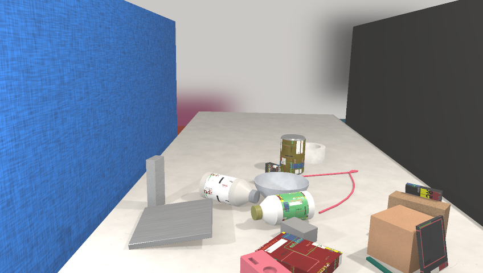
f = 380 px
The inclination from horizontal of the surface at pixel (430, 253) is 77 degrees.
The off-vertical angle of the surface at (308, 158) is 0 degrees.
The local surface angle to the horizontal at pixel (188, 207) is 8 degrees.
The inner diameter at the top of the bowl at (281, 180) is 0.130 metres.
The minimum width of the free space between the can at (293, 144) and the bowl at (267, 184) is 0.145 metres.
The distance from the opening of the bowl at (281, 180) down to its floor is 0.047 metres.
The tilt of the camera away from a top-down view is 77 degrees.
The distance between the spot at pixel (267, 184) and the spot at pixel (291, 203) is 0.184 metres.
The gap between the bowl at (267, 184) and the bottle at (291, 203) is 0.011 metres.
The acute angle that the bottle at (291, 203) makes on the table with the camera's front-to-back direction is 67 degrees.
